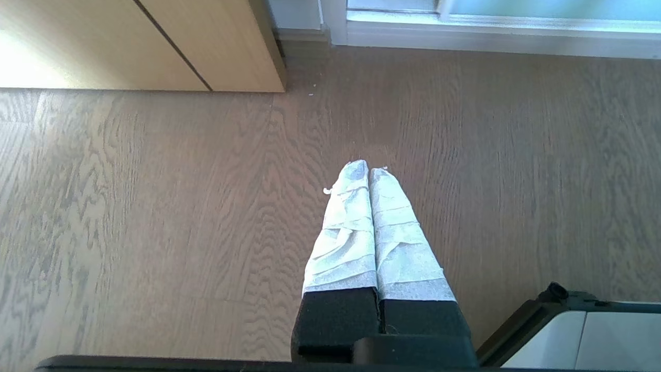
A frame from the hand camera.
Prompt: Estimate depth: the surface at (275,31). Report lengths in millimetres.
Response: roughly 679 mm

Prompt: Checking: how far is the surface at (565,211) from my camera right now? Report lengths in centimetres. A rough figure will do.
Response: roughly 64 cm

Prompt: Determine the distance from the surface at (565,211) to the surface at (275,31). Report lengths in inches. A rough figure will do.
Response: roughly 26 in

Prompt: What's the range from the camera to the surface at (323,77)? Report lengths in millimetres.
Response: roughly 723 mm

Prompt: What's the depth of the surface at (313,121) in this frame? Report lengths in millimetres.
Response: roughly 702 mm

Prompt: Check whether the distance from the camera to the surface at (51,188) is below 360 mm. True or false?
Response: false

